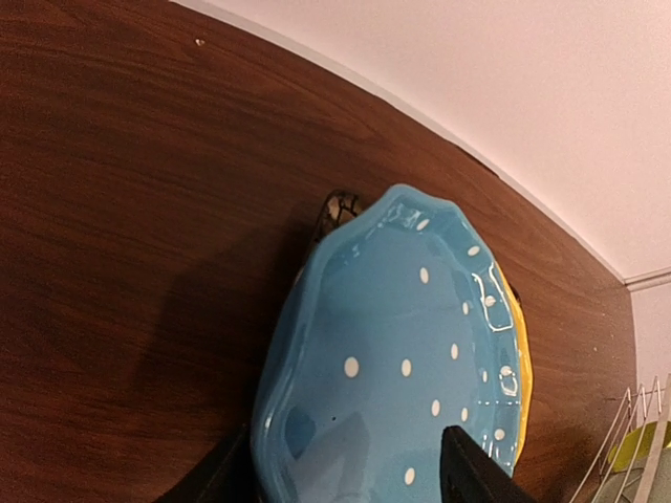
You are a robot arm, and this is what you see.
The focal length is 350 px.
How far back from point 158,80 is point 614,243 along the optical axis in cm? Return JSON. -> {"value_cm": 34.1}
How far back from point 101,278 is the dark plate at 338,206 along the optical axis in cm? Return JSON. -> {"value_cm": 5.2}
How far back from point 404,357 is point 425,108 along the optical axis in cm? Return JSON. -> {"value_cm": 13.8}
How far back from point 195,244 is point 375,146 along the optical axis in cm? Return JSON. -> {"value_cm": 9.0}
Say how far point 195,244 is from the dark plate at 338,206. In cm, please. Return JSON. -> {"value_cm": 7.7}
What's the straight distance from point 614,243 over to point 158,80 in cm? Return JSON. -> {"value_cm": 69.8}
